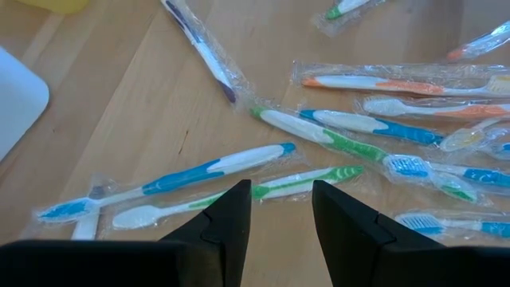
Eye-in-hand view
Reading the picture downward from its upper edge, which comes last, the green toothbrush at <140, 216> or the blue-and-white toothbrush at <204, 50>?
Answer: the green toothbrush
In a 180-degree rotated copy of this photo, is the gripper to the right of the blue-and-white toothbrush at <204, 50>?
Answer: no
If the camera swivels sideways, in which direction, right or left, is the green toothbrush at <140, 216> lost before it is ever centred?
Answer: right
